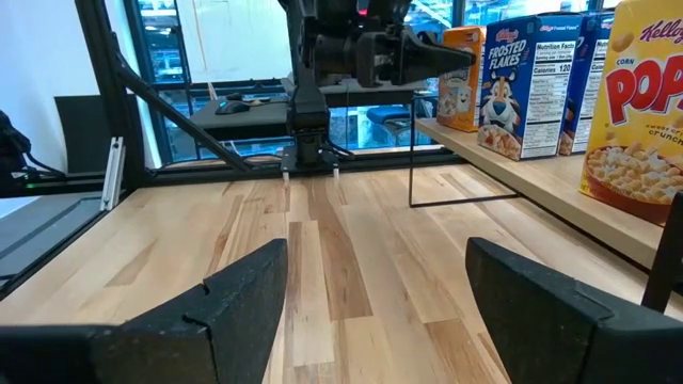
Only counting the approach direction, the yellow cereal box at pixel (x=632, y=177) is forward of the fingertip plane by 3.9 in.
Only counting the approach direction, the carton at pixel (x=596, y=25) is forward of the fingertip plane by 8.7 in.
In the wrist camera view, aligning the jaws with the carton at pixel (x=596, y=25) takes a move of 7.7 in to the right and 3.4 in up.
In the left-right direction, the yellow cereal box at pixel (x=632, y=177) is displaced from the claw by 6.2 in to the right.
